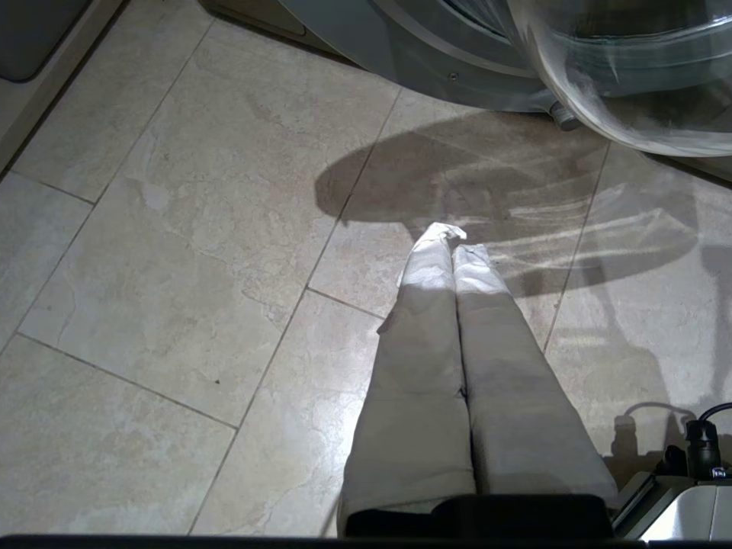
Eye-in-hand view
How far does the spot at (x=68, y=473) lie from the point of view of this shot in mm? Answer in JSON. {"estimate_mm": 643}
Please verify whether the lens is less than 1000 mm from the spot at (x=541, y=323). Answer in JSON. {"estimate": true}
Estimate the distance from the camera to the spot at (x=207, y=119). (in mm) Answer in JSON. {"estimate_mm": 781}
